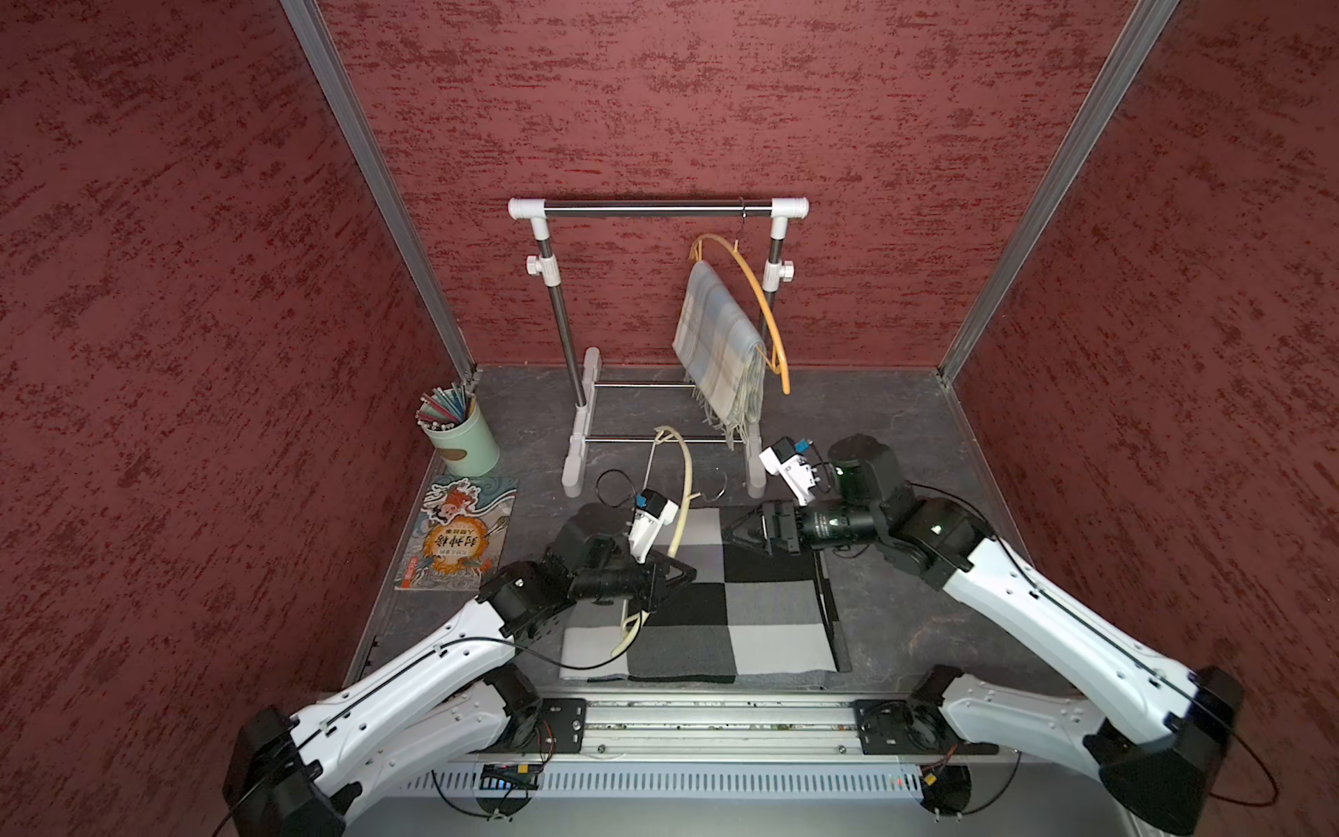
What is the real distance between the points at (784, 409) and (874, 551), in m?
0.361
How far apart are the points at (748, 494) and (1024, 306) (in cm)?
66.9
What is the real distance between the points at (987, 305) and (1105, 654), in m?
0.866
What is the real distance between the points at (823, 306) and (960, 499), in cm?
66.6
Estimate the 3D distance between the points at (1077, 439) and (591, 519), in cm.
83.9
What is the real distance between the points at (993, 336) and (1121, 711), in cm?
87.1
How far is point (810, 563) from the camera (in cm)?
91.2
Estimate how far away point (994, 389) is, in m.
1.103
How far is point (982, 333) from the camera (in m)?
1.147
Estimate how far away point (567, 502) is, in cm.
100.1
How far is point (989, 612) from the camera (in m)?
0.485
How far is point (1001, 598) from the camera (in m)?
0.464
